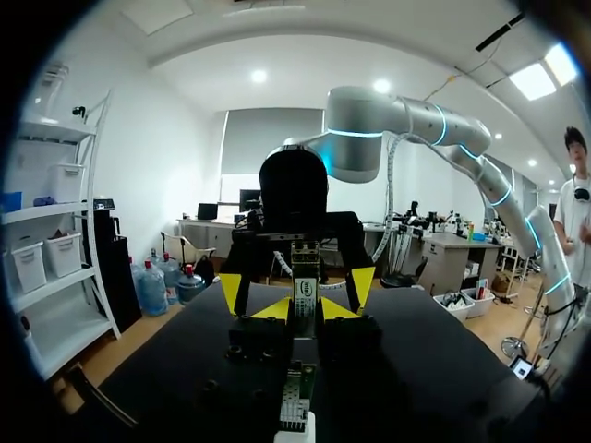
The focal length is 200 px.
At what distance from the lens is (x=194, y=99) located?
7.031 feet

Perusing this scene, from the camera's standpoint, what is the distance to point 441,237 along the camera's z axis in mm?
1843

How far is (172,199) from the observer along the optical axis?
7.181ft

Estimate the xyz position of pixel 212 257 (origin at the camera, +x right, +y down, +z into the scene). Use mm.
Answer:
(-1582, 556, 3053)

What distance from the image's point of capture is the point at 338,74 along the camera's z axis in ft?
5.612

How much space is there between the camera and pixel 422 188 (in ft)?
8.693

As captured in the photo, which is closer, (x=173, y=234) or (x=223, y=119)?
(x=173, y=234)

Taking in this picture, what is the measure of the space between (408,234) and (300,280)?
2341 mm

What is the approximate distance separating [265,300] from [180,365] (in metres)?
0.298

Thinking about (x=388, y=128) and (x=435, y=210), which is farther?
(x=435, y=210)

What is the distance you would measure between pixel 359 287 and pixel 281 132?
3.122 m

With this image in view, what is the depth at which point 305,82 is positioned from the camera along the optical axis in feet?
6.466

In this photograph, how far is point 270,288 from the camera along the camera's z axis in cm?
55.8

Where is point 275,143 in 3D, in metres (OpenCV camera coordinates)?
(-0.460, -1.301, 2.860)

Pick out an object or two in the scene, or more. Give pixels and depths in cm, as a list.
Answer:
- small pale label [304,287]: 10.8 cm

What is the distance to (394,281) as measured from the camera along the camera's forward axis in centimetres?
151.1

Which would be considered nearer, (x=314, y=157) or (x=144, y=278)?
(x=314, y=157)

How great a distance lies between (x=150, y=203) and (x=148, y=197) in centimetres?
9.5
